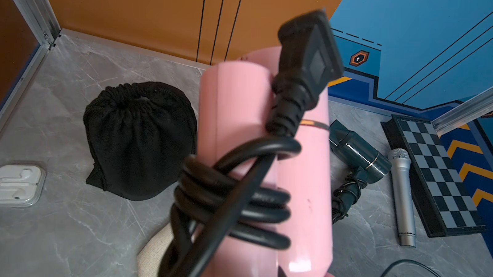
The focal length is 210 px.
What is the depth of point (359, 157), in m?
0.48
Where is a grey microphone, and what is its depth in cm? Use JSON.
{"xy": [398, 157], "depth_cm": 53.4}
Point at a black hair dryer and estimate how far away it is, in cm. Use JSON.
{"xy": [369, 165], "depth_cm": 47.3}
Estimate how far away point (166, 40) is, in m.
0.51
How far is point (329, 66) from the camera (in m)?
0.08
